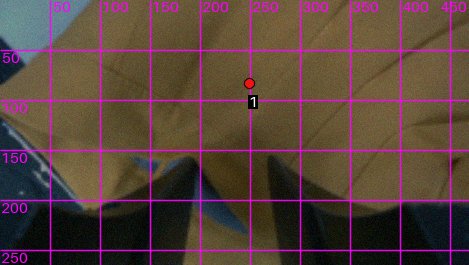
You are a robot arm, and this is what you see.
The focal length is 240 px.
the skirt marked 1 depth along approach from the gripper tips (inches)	1.7
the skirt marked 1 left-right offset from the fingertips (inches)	0.5 to the right
